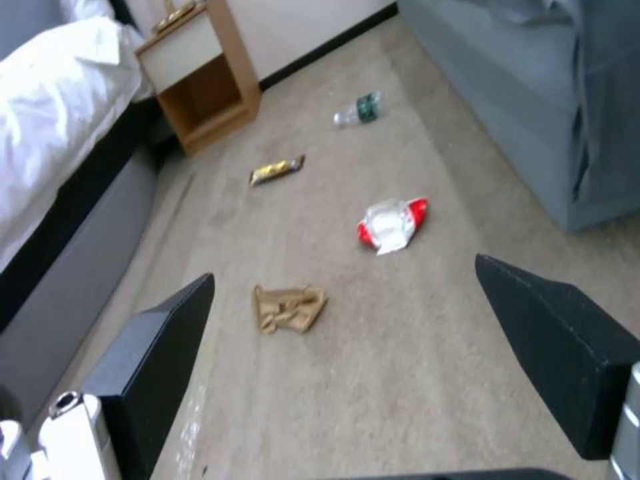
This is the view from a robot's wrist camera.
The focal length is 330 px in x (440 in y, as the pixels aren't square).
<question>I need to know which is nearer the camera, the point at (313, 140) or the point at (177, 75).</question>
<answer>The point at (313, 140).</answer>
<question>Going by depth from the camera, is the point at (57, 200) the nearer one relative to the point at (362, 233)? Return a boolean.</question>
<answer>False</answer>
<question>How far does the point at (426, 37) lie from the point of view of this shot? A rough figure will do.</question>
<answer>110 centimetres.</answer>
